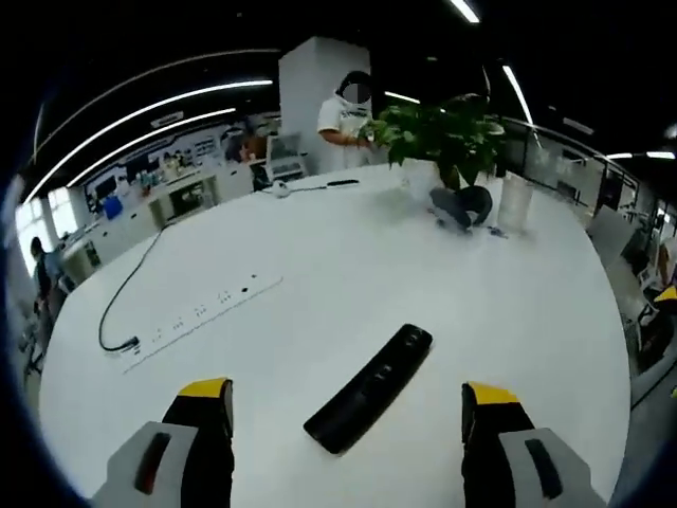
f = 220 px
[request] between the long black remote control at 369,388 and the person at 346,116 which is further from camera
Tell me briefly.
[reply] The person is further.
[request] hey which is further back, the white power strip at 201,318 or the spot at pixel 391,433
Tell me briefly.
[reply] The white power strip at 201,318, I'd say.
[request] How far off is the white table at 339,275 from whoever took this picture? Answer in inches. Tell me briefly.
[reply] The camera is 12.9 inches from the white table at 339,275.
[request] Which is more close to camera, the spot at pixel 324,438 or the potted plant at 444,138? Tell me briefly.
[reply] The spot at pixel 324,438 is nearer the lens.
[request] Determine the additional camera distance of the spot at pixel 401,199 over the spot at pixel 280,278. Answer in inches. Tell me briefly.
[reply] 11.5 inches behind.
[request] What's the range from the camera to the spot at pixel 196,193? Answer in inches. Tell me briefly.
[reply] That's 100.4 inches.
